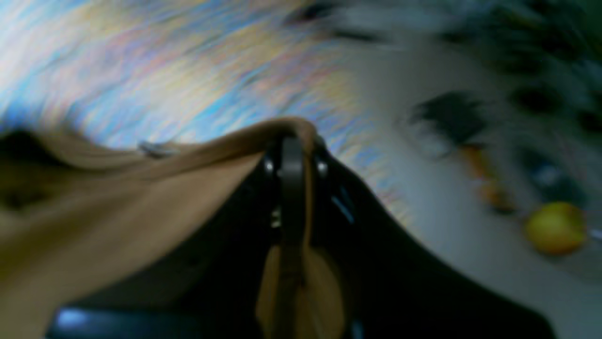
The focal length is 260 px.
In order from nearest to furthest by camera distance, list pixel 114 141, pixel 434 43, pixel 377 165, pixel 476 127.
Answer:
pixel 114 141, pixel 377 165, pixel 476 127, pixel 434 43

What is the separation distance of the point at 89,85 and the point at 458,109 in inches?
23.54

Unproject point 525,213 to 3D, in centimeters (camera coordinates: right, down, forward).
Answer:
(34.3, 6.7, 39.0)

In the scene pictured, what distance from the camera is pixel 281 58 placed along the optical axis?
435 mm

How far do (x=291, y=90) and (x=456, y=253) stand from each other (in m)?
0.314

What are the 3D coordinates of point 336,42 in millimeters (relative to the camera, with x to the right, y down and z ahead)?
(72, -260, 524)

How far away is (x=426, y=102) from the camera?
48.8cm

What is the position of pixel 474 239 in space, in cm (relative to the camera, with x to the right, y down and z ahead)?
(22.7, 9.1, 33.4)

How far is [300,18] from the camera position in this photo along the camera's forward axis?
0.541 m

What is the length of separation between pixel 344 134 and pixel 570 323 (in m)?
0.356

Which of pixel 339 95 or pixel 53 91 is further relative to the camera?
pixel 339 95

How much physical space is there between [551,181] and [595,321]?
242 millimetres

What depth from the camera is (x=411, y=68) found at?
1.824 ft

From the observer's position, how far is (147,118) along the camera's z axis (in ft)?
0.960

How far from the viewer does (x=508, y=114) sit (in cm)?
56.2

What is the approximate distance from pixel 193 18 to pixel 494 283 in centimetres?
57.4

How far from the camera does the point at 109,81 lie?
1.003ft

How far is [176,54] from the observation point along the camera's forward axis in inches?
14.34

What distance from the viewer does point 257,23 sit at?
0.479 meters

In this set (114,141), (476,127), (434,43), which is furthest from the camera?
(434,43)

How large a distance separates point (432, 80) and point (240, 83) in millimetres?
419

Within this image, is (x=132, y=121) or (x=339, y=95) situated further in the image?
(x=339, y=95)
